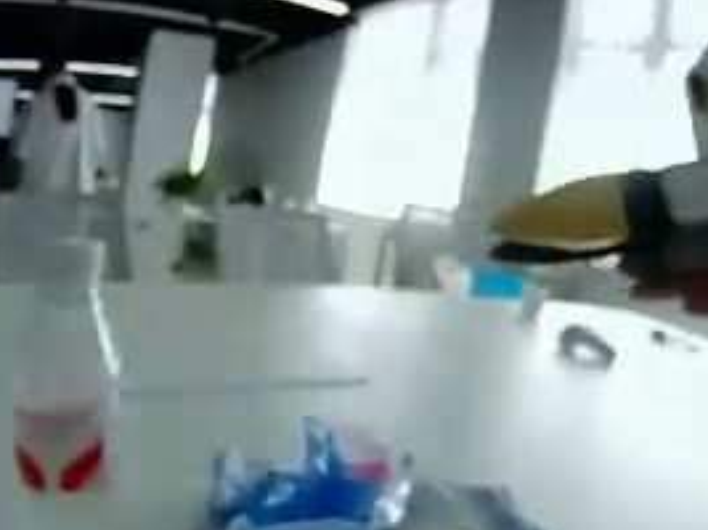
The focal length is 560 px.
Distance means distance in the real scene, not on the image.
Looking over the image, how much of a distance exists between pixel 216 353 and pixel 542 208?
54.0cm

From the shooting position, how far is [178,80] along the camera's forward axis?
552.1cm

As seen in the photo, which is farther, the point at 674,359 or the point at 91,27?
the point at 91,27

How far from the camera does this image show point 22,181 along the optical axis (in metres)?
2.354

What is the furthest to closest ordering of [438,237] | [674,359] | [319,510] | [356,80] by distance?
[356,80], [438,237], [674,359], [319,510]

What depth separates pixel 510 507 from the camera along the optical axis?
0.358 metres

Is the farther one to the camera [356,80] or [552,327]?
[356,80]

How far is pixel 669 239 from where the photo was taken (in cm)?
20.6

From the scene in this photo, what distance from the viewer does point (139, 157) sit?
5.318m

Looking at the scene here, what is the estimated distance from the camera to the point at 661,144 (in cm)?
245.0

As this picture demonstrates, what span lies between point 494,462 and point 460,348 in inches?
16.81

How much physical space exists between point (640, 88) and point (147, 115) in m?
4.522

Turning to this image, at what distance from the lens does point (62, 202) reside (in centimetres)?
151.7

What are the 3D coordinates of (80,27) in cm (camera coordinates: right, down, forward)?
(-274.3, -258.8, 497.4)

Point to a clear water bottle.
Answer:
(67, 433)

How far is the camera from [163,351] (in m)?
0.664

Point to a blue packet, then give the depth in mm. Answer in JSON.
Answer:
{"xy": [306, 507], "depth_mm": 257}

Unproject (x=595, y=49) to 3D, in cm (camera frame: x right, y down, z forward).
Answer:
(129.2, -125.6, 276.5)

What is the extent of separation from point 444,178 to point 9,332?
3.259 m
